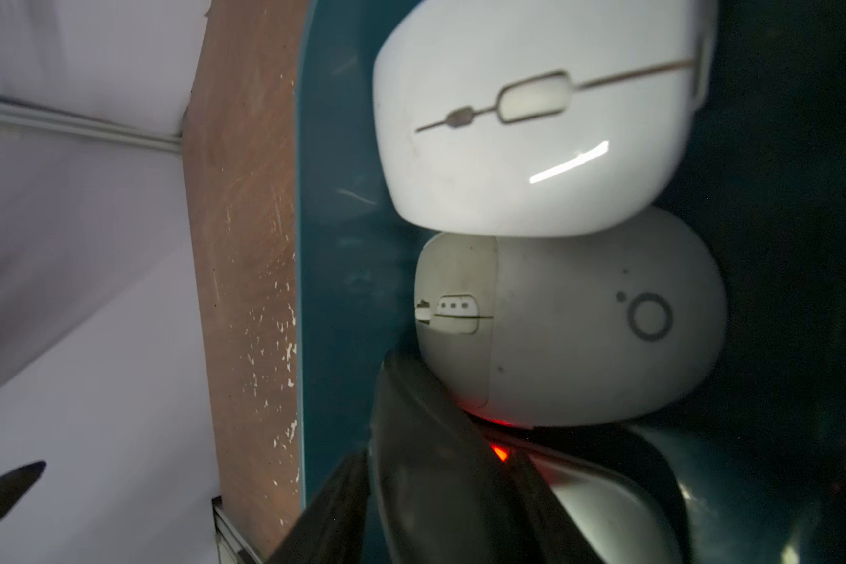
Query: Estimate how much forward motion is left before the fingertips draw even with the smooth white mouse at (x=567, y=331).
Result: 0.9 centimeters.
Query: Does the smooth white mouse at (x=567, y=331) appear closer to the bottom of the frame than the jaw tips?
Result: No.
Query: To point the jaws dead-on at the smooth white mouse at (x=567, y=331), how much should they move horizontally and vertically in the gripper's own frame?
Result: Right by 3.4 centimeters and up by 4.0 centimeters.
